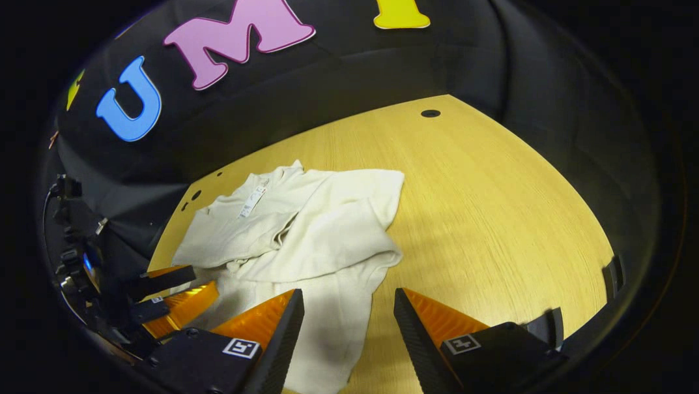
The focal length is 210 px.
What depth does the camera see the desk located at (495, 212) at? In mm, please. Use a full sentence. Looking through the camera, the desk located at (495, 212) is about 254 millimeters away.
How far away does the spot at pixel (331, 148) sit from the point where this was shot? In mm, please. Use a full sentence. The estimated depth of the spot at pixel (331, 148) from the camera is 540 millimeters.
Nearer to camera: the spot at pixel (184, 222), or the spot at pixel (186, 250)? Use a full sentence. In the comparison between the spot at pixel (184, 222) and the spot at pixel (186, 250), the closer to the camera is the spot at pixel (186, 250).
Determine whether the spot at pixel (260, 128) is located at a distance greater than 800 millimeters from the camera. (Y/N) N
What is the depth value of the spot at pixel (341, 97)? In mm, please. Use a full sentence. The estimated depth of the spot at pixel (341, 97) from the camera is 578 millimeters.
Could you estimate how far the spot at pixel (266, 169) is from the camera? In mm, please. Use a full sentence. The spot at pixel (266, 169) appears at a camera distance of 580 millimeters.
